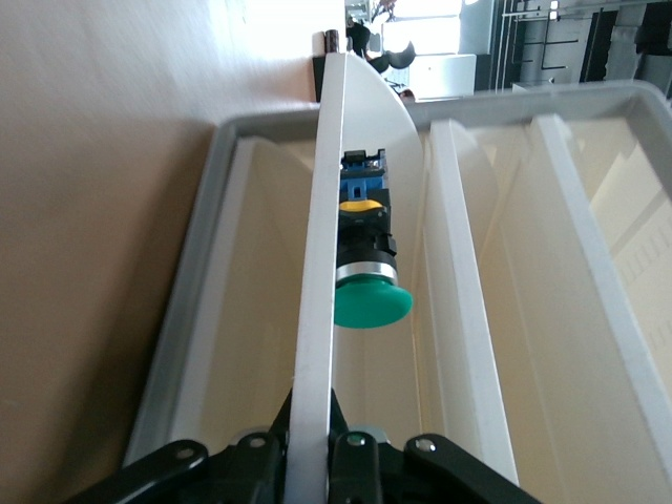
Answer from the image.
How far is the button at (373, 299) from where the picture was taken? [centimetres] About 17.8 centimetres.
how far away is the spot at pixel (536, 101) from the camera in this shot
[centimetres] About 26.3 centimetres.
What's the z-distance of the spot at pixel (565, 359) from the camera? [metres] About 0.225 metres.
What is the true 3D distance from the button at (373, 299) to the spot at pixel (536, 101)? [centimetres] About 18.6 centimetres.
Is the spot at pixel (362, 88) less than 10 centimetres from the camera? No.
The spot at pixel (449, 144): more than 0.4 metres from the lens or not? No.
